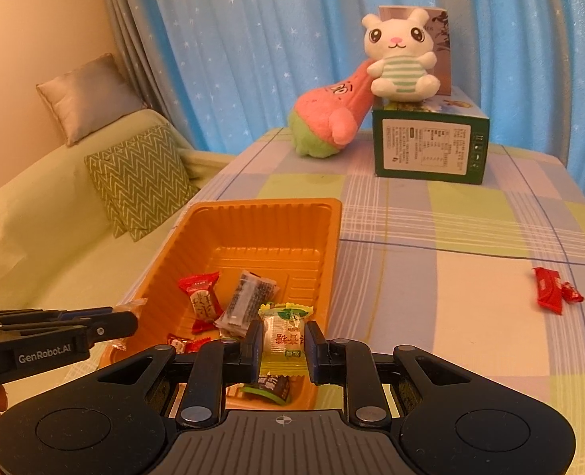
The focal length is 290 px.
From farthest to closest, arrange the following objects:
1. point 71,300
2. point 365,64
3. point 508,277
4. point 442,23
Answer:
point 71,300 > point 365,64 > point 442,23 > point 508,277

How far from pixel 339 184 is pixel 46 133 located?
1376 millimetres

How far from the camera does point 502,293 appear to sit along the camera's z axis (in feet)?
0.952

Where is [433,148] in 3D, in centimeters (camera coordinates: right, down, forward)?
(23.6, -15.2, 44.6)

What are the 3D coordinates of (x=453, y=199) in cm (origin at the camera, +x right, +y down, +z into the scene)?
(26.3, -6.6, 43.6)

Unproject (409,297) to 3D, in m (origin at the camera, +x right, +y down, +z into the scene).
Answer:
(0.133, 0.066, 0.318)

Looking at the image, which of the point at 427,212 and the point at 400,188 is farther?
the point at 400,188

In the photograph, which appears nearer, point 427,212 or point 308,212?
point 308,212

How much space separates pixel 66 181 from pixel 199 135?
0.673 meters

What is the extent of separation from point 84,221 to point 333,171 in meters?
1.076

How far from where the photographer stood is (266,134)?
0.770m

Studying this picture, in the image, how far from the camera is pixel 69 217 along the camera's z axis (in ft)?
3.225

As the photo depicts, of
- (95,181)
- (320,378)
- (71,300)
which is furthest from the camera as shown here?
(95,181)

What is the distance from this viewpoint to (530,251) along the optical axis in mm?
324

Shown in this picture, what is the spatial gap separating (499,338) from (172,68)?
1.489 m

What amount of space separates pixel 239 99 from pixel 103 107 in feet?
2.097

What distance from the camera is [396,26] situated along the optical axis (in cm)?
38.7

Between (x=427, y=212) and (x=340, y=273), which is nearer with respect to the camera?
(x=340, y=273)

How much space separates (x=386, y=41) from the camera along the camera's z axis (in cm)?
40.2

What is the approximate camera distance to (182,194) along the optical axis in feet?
3.986

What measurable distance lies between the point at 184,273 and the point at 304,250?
16.0 cm

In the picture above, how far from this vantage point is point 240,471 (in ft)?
0.127

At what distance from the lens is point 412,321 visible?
0.960 ft
